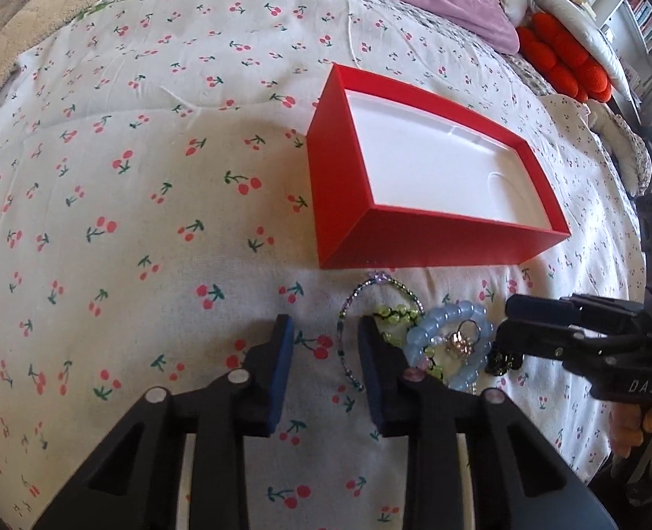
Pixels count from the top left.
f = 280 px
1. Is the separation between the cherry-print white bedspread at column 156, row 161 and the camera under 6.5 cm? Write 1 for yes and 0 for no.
0
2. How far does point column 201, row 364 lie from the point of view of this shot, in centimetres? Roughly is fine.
Depth: 10 cm.
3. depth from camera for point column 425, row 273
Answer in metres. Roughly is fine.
0.15 m, roughly.
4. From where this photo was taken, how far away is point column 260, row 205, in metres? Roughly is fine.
0.13 m or so.
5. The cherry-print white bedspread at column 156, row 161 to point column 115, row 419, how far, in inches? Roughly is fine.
I get 5 in.
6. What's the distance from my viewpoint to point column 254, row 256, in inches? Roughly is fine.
Depth: 5 in.
